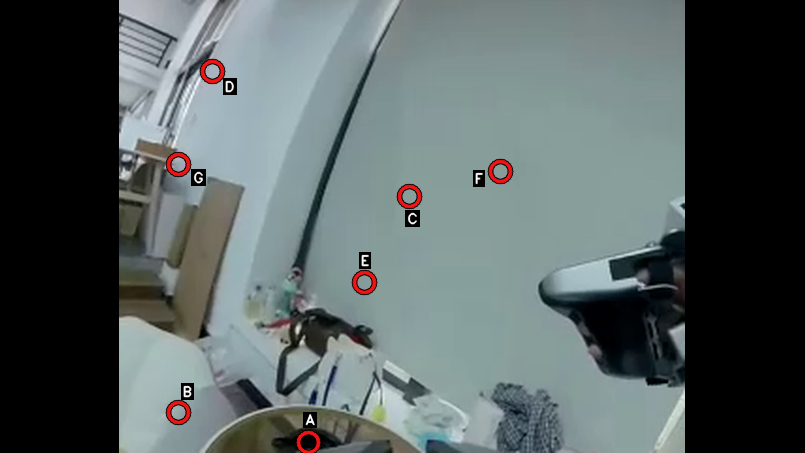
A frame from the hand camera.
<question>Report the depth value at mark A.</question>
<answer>34.9 centimeters.</answer>
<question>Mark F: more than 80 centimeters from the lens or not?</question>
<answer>Yep.</answer>
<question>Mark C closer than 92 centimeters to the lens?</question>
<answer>Nope.</answer>
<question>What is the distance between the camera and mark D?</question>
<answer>258.3 centimeters.</answer>
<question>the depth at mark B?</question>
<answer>55.0 centimeters.</answer>
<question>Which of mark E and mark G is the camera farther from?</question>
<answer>Mark G.</answer>
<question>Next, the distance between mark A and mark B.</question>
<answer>53.0 centimeters.</answer>
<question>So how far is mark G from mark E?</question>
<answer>256.5 centimeters.</answer>
